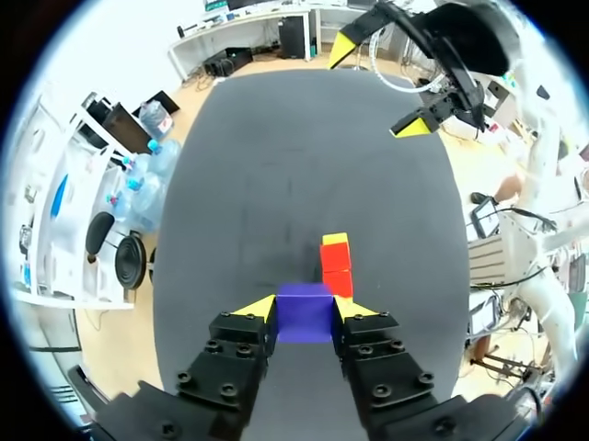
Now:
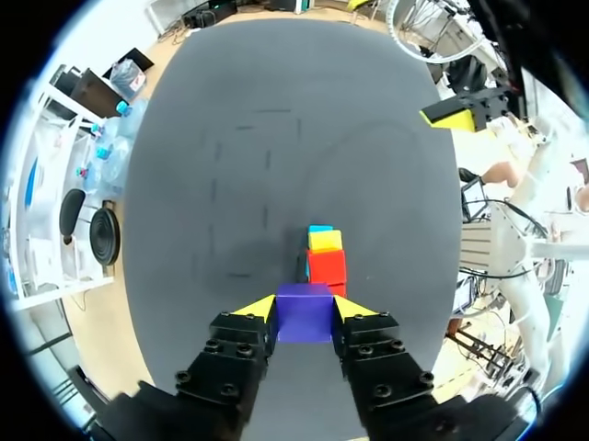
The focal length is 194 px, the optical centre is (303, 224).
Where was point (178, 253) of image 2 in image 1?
[208, 265]
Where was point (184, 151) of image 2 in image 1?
[217, 181]
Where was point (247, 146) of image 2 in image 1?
[270, 178]
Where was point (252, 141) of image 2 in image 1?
[275, 173]
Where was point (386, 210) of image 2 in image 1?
[392, 224]
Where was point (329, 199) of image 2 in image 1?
[340, 218]
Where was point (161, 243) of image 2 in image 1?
[193, 258]
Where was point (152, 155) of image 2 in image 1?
[188, 184]
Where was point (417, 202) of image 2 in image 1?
[419, 215]
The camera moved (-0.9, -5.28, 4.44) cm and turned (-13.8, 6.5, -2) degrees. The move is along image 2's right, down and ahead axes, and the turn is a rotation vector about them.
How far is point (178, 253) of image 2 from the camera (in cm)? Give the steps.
Match in image 1: (208, 265)
Lens distortion: too large to triangulate
Depth ≈ 26.5 cm
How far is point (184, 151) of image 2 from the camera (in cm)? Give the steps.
Match in image 1: (217, 181)
Lens distortion: too large to triangulate
Depth ≈ 27.0 cm
